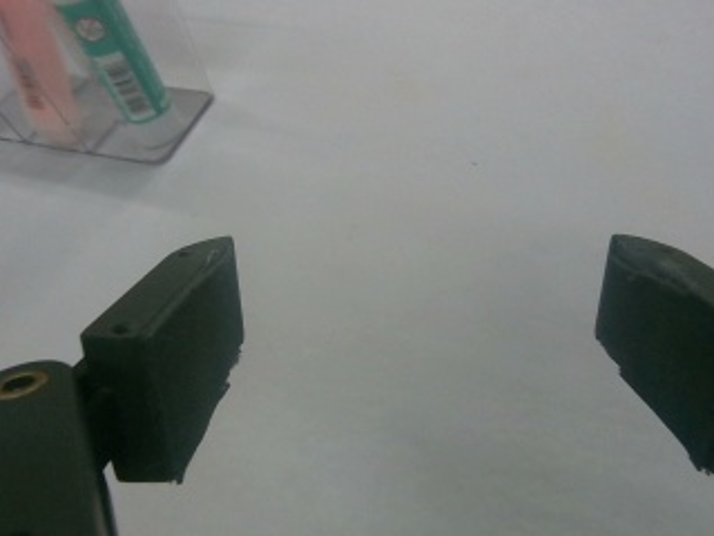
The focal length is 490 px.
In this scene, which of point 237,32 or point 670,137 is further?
point 237,32

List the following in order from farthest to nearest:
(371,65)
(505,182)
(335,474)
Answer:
1. (371,65)
2. (505,182)
3. (335,474)

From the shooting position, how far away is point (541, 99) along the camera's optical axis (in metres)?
0.24

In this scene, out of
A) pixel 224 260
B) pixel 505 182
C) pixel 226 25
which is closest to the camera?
pixel 224 260

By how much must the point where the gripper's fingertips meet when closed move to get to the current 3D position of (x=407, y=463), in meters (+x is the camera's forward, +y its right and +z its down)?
(0.038, 0.000, 0.054)

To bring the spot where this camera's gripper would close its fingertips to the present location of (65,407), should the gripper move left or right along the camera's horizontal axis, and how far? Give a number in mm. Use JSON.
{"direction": "left", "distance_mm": 51}

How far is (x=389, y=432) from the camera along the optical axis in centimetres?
15.6

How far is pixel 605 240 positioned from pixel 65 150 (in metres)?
0.27

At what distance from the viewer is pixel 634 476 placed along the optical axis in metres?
0.14

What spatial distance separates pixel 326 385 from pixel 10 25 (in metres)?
0.18

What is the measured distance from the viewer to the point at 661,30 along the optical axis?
10.24 inches

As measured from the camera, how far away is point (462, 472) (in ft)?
0.48

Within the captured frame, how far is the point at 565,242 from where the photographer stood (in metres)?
0.19

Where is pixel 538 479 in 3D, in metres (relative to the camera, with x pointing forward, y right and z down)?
(0.142, 0.055, 0.063)

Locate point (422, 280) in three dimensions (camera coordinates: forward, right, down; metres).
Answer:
(0.187, 0.026, 0.005)

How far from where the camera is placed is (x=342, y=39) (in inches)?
11.47

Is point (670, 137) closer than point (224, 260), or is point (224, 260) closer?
point (224, 260)

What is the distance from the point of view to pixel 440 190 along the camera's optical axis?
0.699 ft

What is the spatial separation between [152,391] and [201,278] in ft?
0.07

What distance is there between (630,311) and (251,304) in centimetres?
14.0

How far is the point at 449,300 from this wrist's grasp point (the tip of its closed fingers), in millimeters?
72

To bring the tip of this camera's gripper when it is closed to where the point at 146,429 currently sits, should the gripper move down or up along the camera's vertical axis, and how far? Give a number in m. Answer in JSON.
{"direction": "down", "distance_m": 0.017}

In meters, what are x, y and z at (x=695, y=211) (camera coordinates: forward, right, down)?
(0.189, 0.138, -0.023)

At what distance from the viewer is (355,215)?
0.21 meters

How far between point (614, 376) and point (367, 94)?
0.597 ft

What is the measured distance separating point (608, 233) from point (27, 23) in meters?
0.24

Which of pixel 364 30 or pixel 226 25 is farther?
pixel 226 25
